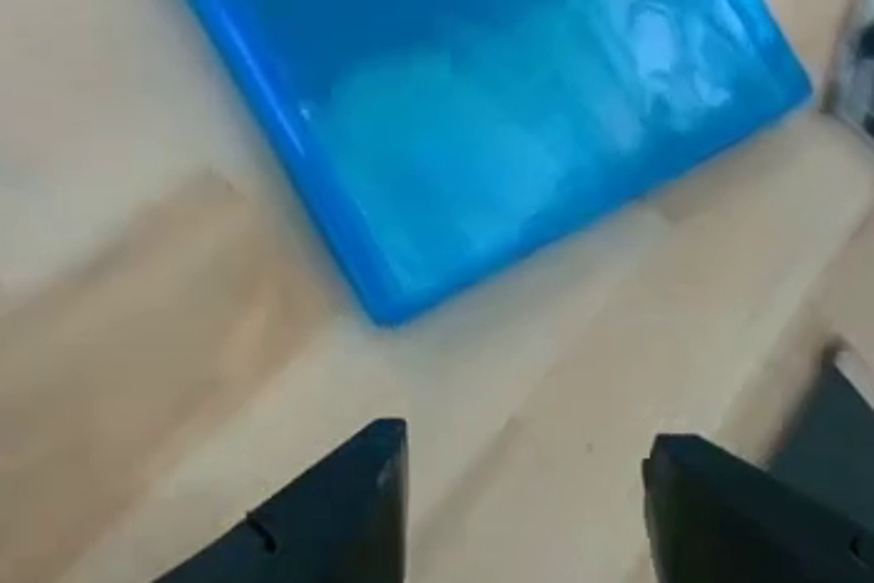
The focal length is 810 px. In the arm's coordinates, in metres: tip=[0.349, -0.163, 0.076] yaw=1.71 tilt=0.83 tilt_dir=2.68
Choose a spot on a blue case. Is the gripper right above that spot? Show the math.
Blue case: at (491, 26)
Spot straight below the gripper: (280, 506)
Offset right in the picture ≈ 0.041 m
Offset up in the picture ≈ 0.129 m
Picture right, in the arm's axes = (cos(yaw), sin(yaw)) = (cos(1.71), sin(1.71)) = (-0.139, 0.990)
Picture up, in the arm's axes = (-sin(yaw), cos(yaw)) = (-0.990, -0.139)
Move = offset right × picture right + offset up × picture up = 0.041 × (-0.139, 0.990) + 0.129 × (-0.990, -0.139) = (-0.133, 0.023) m
Target = tip + move = (0.349, -0.163) + (-0.133, 0.023) = (0.216, -0.140) m
Distance to move = √((-0.133)² + 0.023²) = 0.135 m
Lined up (within 0.02 m)? 0.135 ≥ 0.02, so no
